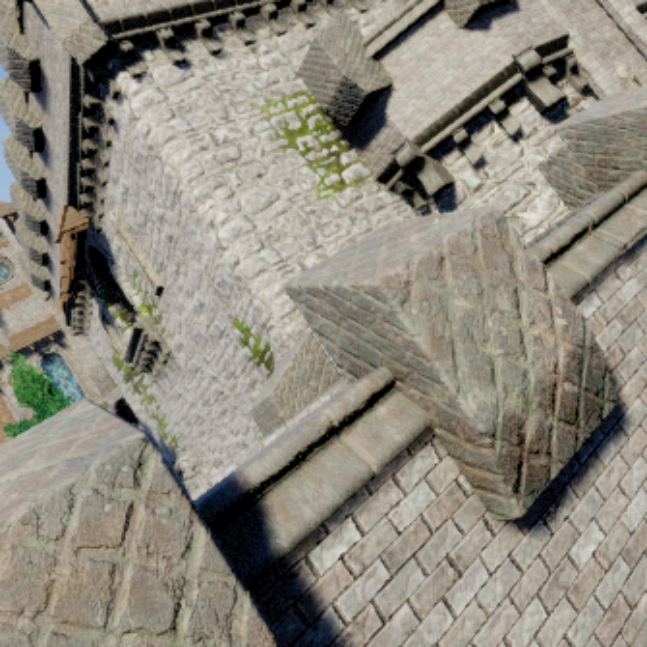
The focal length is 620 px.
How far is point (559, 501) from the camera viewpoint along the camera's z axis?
4623 millimetres

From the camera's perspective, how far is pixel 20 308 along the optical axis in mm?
43133

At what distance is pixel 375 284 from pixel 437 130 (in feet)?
34.4

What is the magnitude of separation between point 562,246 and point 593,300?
56 cm

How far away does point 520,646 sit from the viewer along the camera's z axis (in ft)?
13.8

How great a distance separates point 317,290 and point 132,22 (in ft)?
39.1

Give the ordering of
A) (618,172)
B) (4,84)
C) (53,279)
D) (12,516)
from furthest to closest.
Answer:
(53,279) → (4,84) → (618,172) → (12,516)

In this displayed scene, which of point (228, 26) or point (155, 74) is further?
point (228, 26)

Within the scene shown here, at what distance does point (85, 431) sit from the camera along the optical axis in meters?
3.74

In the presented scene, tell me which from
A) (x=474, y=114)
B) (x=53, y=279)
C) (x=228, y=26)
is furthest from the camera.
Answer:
(x=53, y=279)

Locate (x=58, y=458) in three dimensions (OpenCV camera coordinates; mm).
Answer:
(-1352, 662, 3508)

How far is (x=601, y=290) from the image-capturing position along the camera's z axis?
546cm

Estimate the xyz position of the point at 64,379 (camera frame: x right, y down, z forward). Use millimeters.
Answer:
(-16605, 3205, 43102)

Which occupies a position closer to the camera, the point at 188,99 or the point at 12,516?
the point at 12,516

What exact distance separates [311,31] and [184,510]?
50.4 feet

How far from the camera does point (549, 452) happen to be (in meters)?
4.32

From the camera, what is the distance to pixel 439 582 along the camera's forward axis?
4151 mm

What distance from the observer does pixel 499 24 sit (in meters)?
12.7

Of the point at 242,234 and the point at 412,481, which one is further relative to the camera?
the point at 242,234

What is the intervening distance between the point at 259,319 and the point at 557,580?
10.1m

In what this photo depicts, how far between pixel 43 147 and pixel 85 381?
26372 millimetres

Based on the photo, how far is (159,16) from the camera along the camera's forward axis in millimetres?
13946

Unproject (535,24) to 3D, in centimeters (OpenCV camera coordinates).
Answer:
(496, -699, 1314)
